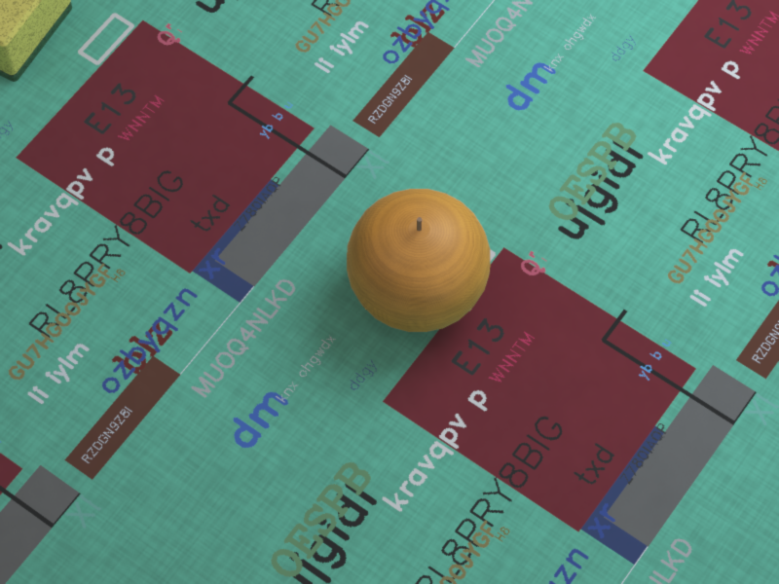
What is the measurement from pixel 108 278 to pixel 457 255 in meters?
0.19

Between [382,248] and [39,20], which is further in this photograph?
[39,20]

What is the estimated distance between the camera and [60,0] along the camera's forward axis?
116.3cm

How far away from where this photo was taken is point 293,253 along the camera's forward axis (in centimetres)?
111.3

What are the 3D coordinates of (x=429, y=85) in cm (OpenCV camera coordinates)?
(2.3, -11.5, 116.0)

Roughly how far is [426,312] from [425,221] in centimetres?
4.6

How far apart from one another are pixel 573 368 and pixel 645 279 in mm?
65

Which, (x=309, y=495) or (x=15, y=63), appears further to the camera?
(x=15, y=63)

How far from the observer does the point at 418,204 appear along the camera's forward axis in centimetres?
105.1

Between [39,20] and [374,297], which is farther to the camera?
[39,20]

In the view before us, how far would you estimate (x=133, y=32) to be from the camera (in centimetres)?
117.6

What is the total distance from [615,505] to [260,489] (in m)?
0.18

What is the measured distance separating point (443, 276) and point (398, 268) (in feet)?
0.07

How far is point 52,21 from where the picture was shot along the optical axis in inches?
45.88

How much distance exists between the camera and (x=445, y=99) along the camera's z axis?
3.792 ft

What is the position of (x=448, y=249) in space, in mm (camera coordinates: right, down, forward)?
(29, -21, 1041)

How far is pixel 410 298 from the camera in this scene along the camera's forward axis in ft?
3.42

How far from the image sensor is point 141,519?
3.435 feet

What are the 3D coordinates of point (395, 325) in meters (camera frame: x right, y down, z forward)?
(0.003, 0.017, 1.063)

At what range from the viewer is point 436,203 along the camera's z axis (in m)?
1.05

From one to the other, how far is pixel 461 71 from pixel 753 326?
0.716ft
